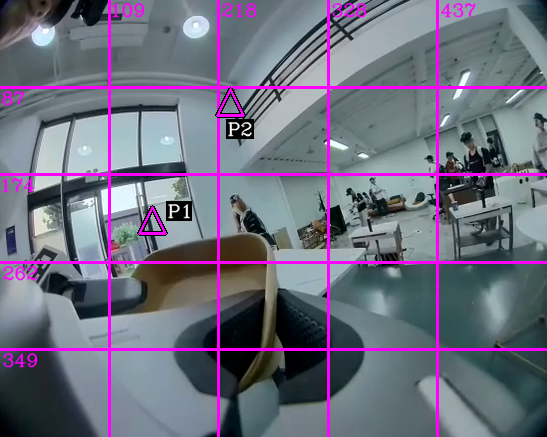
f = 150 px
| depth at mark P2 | 12.4ft |
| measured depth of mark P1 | 8.3ft |
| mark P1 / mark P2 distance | 12.8ft |
